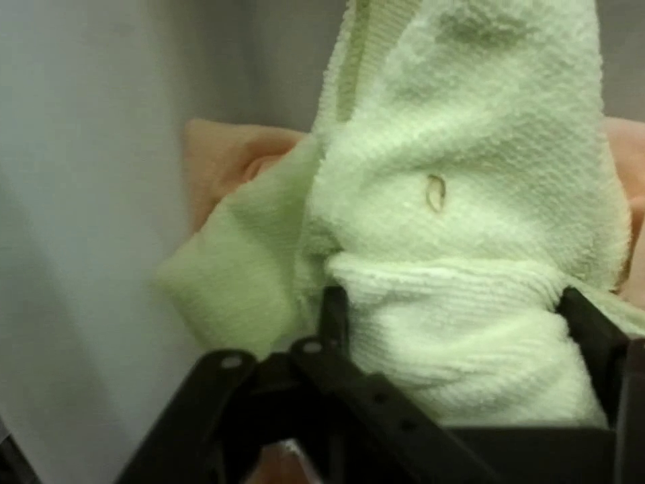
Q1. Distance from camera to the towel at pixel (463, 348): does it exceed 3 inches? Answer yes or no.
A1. yes

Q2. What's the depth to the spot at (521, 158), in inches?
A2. 5.1 inches

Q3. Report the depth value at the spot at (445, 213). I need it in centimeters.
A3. 13.8 centimeters

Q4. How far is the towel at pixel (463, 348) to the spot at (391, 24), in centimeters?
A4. 9.5 centimeters

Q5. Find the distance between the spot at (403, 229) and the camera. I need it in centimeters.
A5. 13.9 centimeters

